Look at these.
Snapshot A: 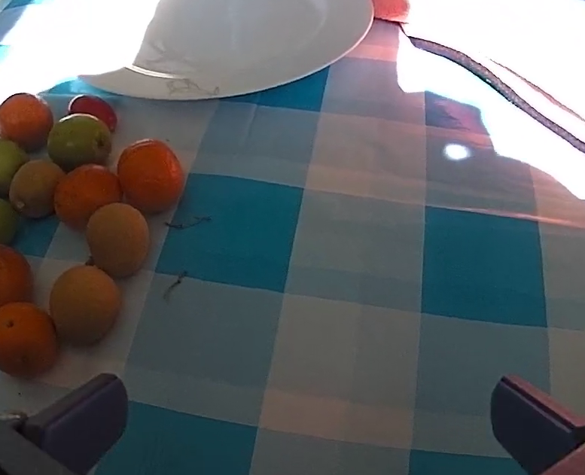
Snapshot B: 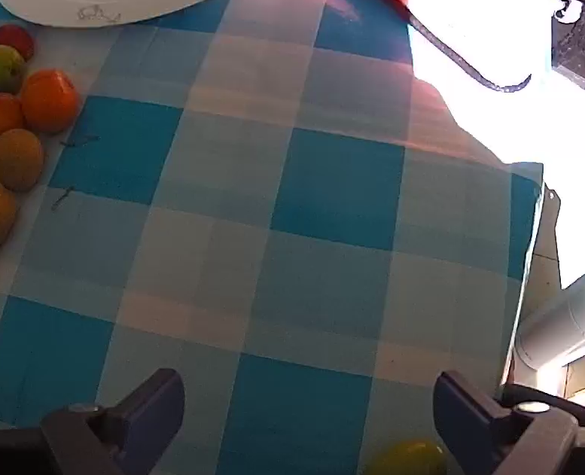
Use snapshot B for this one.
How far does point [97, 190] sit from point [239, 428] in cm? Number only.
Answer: 13.1
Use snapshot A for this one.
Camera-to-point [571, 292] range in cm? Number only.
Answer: 23.0
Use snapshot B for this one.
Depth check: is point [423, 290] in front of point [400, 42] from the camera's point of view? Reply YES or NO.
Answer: YES
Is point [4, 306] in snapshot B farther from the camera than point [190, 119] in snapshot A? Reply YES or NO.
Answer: NO
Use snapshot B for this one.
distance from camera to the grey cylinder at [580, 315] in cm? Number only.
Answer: 43.1
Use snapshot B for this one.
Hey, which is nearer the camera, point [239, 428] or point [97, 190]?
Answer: point [239, 428]
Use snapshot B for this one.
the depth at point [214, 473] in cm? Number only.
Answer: 21.3
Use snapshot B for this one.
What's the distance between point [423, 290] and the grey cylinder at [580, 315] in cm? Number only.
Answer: 26.7
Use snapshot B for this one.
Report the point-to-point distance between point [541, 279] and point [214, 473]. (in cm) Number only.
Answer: 48.4
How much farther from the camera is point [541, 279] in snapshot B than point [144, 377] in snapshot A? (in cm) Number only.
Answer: 37.4
